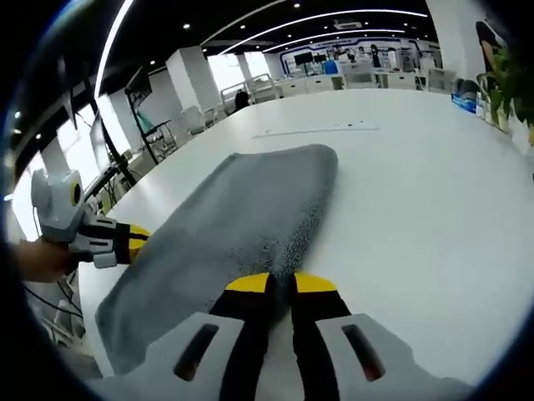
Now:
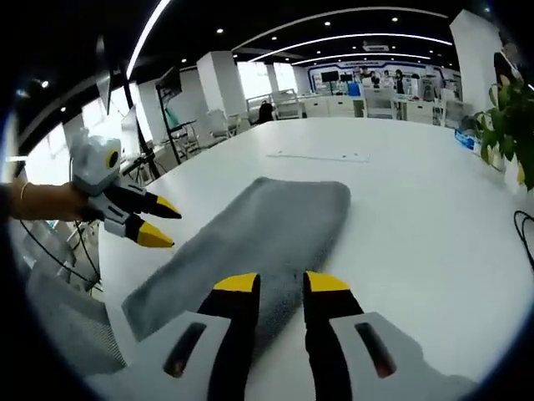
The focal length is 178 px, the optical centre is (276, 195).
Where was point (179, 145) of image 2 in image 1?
[157, 149]
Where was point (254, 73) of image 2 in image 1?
[225, 65]
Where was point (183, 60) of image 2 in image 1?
[152, 62]
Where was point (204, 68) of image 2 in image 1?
[174, 67]
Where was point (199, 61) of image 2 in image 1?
[169, 60]
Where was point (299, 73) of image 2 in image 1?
[271, 59]
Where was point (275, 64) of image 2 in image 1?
[246, 54]
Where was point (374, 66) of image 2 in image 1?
[347, 44]
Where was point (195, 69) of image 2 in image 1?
[165, 70]
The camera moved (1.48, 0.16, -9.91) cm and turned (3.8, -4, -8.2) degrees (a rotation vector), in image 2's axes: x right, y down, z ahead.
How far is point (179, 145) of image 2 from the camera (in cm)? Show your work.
In image 1: (157, 149)
Lens distortion: too large to triangulate
Estimated depth ≈ 204.5 cm
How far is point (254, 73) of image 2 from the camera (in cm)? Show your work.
In image 1: (225, 65)
Lens distortion: too large to triangulate
Estimated depth ≈ 502.1 cm
